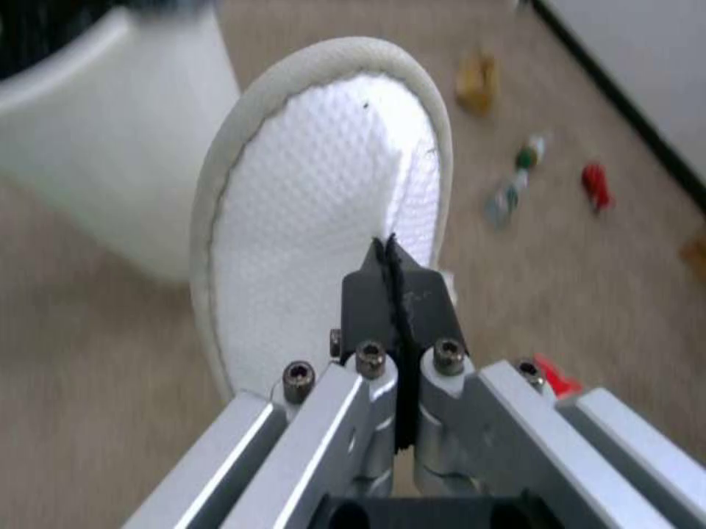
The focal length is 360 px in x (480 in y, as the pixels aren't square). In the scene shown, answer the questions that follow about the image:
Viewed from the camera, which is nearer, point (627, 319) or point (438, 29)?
point (627, 319)

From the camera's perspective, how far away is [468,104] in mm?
1009

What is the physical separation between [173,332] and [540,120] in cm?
113.2

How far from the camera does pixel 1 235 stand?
512 mm

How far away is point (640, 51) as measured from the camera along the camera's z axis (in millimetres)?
1262

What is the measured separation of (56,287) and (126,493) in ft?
0.81

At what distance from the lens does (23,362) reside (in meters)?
0.45

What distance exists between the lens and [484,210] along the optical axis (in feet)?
2.82

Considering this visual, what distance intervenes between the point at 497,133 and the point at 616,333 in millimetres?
492

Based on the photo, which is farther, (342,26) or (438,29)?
(438,29)

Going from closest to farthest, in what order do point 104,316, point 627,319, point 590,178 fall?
point 104,316, point 627,319, point 590,178

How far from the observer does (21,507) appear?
39.6 cm

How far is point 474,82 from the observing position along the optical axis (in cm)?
99.7

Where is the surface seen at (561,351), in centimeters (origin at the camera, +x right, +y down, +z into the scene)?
(43.2, 13.5, 73.8)

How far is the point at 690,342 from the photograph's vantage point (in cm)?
87.9

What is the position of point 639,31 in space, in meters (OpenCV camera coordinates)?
(1.012, -0.621, 1.259)

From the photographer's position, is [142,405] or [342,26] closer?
[142,405]

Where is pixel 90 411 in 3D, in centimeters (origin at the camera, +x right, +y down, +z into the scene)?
(-33.4, 14.0, 45.2)

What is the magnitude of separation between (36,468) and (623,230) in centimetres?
130.1

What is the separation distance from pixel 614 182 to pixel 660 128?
355 millimetres

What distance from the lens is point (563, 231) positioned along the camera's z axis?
3.010 ft

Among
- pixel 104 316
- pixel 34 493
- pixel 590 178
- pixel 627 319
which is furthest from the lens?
pixel 590 178

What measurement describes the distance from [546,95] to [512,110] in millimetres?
216
